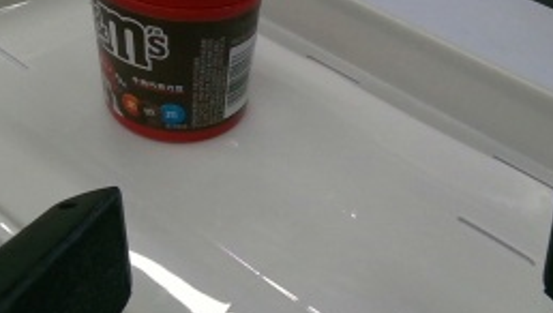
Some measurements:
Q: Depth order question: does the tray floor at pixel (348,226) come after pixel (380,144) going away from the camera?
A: Nope
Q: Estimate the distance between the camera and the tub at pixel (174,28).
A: Its depth is about 16.5cm.
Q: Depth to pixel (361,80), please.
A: Its depth is about 26.5cm.
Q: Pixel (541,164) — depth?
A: Approximately 23.0cm.
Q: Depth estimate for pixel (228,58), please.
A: Approximately 18.3cm.
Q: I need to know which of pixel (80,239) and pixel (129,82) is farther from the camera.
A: Pixel (129,82) is further away.
